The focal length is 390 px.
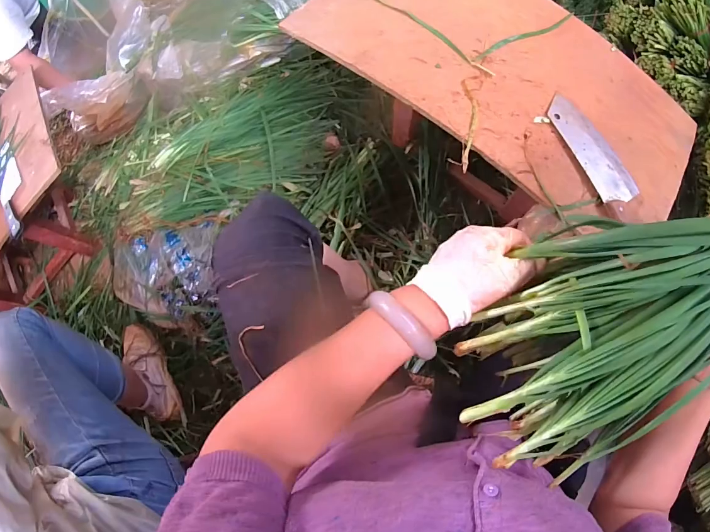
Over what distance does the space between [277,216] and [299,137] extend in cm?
39.8

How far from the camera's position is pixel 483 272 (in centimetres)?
30.5

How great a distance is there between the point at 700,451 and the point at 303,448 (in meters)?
0.766

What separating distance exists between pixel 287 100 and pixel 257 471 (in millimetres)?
737

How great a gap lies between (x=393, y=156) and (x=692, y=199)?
0.642 m

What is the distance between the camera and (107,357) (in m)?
0.632

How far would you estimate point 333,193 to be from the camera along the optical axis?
2.573ft

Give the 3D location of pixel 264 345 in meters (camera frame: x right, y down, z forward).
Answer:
(-0.101, 0.089, 0.419)

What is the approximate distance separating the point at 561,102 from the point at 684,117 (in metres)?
0.292

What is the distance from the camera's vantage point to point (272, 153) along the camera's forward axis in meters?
0.774

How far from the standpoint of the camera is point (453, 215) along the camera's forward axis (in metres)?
0.826

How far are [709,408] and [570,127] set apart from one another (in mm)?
417

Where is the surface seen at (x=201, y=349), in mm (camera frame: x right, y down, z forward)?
(-350, 186, 816)

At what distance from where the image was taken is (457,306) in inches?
12.23

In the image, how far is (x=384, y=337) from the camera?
311mm

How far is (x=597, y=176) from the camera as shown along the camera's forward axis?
1.487ft

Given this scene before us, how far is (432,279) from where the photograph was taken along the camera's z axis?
32.4 cm

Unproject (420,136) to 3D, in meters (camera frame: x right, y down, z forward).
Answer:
(0.138, -0.276, 0.784)
